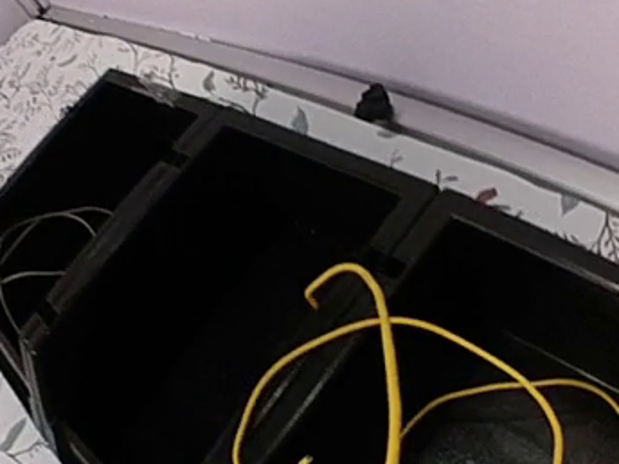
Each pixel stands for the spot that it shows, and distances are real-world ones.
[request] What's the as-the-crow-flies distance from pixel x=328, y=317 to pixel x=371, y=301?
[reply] 1.5 centimetres
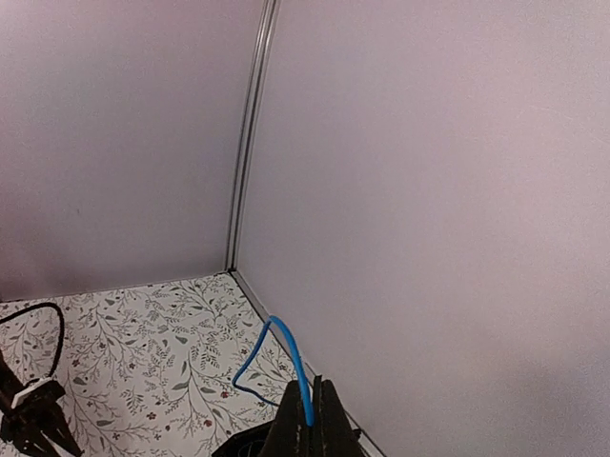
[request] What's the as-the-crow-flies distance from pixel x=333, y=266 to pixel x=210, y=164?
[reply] 44.3 centimetres
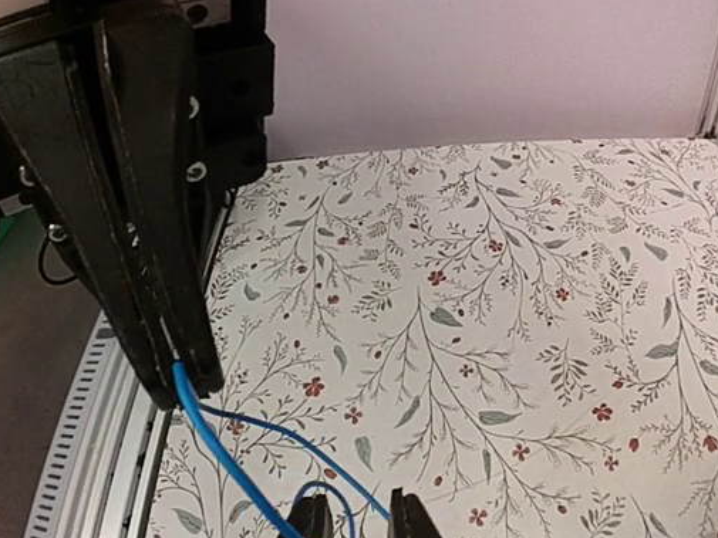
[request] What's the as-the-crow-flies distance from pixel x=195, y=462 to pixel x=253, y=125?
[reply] 33.1 centimetres
